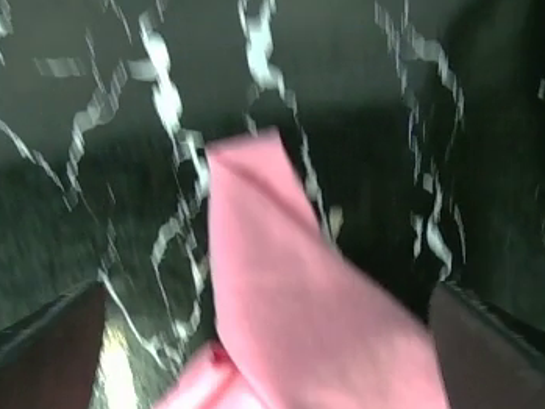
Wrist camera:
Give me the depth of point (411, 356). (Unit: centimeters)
19.0 cm

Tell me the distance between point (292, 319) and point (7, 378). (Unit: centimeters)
10.8 cm

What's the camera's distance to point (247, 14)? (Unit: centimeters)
19.6 cm

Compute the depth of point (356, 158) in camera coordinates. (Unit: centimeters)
19.5 cm

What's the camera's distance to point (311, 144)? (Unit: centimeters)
19.6 cm

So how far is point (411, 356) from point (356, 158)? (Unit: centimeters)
6.5 cm

